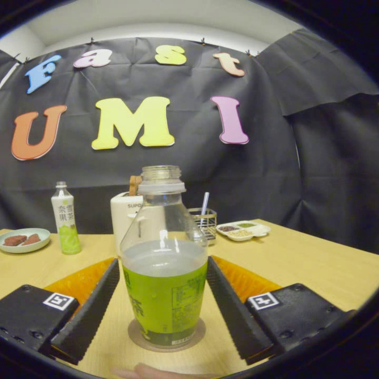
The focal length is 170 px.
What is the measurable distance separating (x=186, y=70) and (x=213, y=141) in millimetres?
517

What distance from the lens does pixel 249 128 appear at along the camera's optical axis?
788 mm

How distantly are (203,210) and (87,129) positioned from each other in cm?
57.5

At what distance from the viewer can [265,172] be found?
805 mm

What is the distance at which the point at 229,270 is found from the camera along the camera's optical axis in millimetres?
119

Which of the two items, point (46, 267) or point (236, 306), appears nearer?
point (236, 306)

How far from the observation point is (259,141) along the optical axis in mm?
802

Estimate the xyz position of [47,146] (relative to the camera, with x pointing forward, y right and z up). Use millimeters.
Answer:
(496, -578, 217)

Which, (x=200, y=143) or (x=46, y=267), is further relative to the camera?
(x=200, y=143)

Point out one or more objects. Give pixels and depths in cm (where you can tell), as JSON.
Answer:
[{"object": "small plate", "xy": [22, 241]}, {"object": "white appliance", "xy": [123, 216], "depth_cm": 33.3}, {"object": "wire holder", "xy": [204, 219]}, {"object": "round coaster", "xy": [139, 337]}, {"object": "bottle", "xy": [165, 273], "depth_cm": 9.9}, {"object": "white divided dish", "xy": [243, 230], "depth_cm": 52.7}]

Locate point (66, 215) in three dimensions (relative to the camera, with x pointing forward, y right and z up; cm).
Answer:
(33.0, -29.7, -7.5)

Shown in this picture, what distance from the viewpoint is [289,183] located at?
2.768 feet

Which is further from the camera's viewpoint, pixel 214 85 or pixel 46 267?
pixel 214 85

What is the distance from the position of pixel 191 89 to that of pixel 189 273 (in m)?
0.879

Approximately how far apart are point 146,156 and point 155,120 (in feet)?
0.624

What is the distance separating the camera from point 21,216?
0.442 meters

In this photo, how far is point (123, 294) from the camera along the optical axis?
212mm

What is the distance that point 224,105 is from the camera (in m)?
0.750
